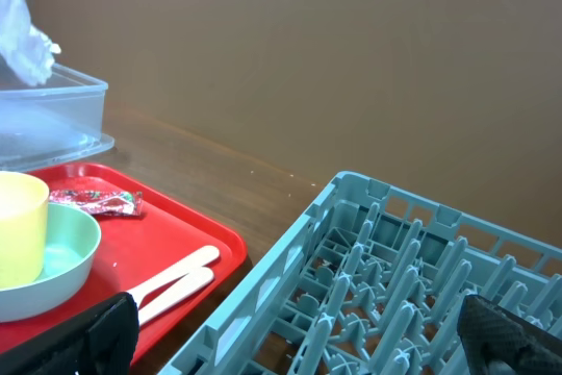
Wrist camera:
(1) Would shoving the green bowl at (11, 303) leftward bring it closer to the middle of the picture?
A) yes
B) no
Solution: B)
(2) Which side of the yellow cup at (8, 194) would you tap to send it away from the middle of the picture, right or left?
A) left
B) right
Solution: B)
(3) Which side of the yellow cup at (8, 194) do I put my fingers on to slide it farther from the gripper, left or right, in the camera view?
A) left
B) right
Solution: B)
